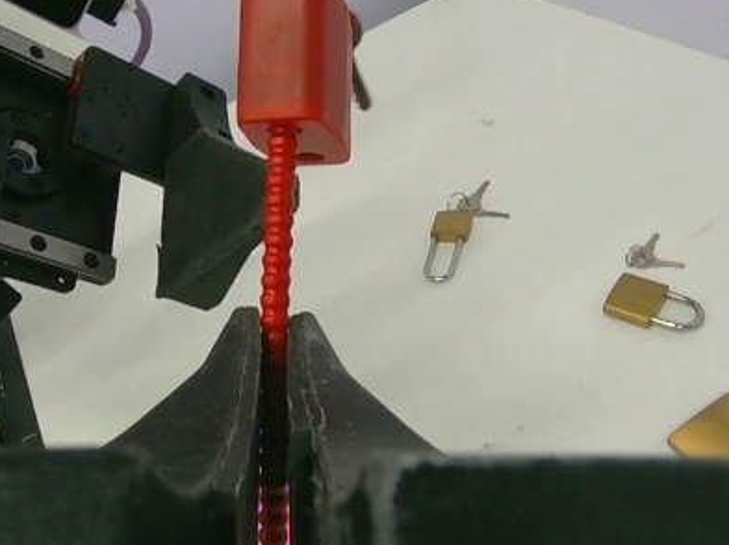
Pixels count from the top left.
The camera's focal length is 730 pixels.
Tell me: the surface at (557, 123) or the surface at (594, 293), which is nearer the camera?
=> surface at (594, 293)
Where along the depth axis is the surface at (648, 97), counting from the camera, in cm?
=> 69.9
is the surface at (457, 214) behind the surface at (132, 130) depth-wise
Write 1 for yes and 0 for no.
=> 1
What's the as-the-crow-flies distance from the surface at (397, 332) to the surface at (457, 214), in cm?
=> 12.8
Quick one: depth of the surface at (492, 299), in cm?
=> 56.4
